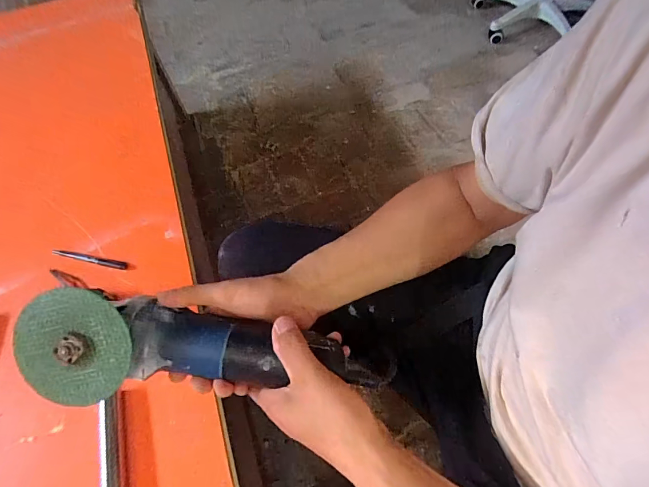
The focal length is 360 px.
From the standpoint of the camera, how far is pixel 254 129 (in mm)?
1451

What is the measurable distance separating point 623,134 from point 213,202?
1197 millimetres

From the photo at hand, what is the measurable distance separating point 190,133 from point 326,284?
1.149m

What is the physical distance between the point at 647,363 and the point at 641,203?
0.095 metres

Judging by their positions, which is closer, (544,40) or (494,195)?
(494,195)

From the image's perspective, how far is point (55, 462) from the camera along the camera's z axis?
453 mm

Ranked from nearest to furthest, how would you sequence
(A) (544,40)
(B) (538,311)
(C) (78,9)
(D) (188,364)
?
1. (B) (538,311)
2. (D) (188,364)
3. (C) (78,9)
4. (A) (544,40)

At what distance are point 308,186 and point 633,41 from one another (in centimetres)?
115.3

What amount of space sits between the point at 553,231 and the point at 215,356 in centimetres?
30.2

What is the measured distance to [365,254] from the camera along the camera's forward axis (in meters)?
0.397

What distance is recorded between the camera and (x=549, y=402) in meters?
0.288

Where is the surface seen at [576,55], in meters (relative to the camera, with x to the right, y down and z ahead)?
(0.157, -0.118, 0.223)

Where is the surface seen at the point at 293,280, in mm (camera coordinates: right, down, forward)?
(-32, 38, 379)

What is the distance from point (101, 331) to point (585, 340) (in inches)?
14.91

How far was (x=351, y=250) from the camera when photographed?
0.397 metres

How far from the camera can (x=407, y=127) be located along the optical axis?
137.1 cm

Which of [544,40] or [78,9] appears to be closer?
[78,9]

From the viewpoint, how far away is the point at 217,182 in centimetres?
127.2

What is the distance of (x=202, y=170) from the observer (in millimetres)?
1255

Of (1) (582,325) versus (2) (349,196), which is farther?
(2) (349,196)

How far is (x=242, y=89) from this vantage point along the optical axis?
1.575 metres

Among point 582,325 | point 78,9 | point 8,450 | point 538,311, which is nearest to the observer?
point 582,325

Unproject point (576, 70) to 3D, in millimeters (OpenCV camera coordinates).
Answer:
(159, -109, 225)
